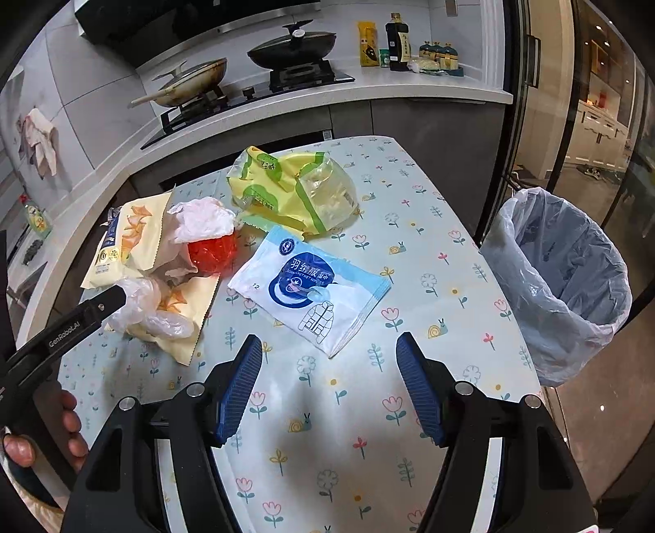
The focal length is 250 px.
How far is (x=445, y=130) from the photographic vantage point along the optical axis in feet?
2.20

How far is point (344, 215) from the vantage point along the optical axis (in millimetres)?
277

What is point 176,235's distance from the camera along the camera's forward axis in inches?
9.05

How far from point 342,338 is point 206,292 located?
0.16 meters

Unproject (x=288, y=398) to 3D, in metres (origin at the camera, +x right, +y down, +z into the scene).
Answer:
(-0.033, 0.100, 0.189)

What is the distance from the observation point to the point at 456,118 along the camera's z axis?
63.5 centimetres

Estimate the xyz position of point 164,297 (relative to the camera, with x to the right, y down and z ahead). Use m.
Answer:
(-0.180, 0.024, 0.235)

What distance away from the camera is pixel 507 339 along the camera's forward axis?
0.18 metres

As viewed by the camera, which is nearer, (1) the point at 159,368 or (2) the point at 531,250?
(1) the point at 159,368

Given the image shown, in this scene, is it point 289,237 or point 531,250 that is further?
point 531,250

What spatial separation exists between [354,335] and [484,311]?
0.12 meters

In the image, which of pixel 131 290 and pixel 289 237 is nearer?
pixel 131 290

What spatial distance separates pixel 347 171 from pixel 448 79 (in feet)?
2.29

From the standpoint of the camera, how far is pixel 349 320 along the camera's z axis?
21.1cm

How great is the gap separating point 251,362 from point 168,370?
0.19m

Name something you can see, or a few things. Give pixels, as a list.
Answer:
- clear bag [152,308]
- grey plastic bag [561,279]

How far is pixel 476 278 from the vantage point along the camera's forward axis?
0.738 ft

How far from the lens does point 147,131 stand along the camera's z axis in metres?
0.83
